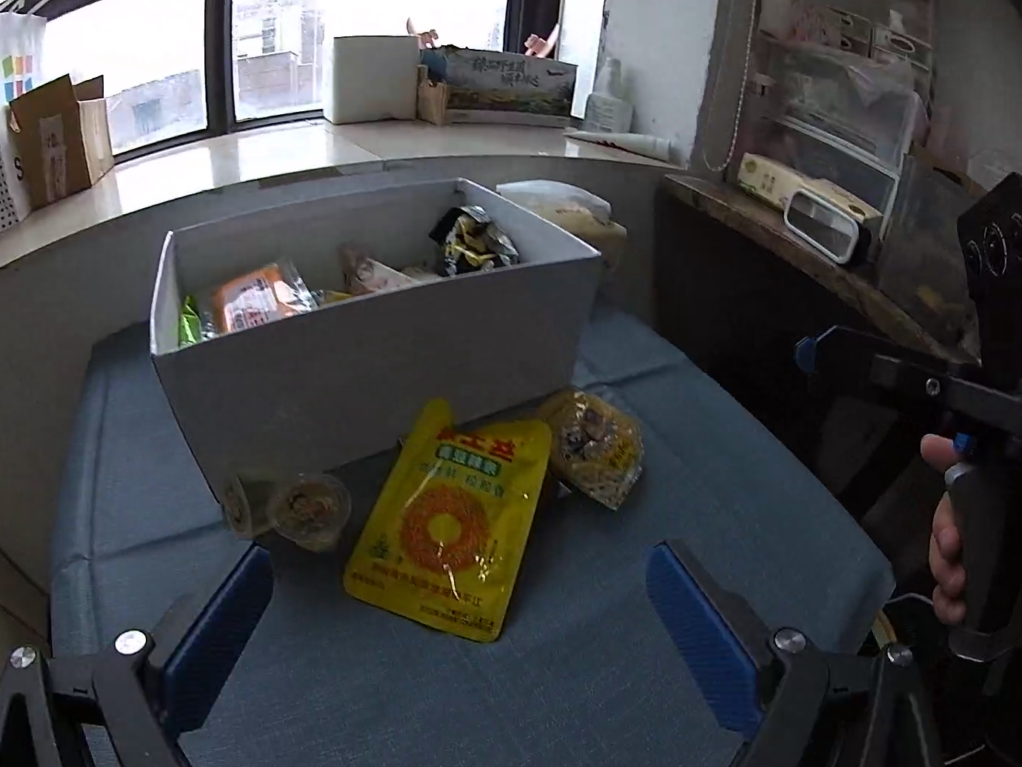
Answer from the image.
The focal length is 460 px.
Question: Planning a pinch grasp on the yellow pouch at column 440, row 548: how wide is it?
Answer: approximately 8.4cm

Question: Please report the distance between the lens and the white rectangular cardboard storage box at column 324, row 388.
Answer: approximately 24.6cm

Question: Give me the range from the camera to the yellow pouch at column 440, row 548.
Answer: approximately 23.2cm

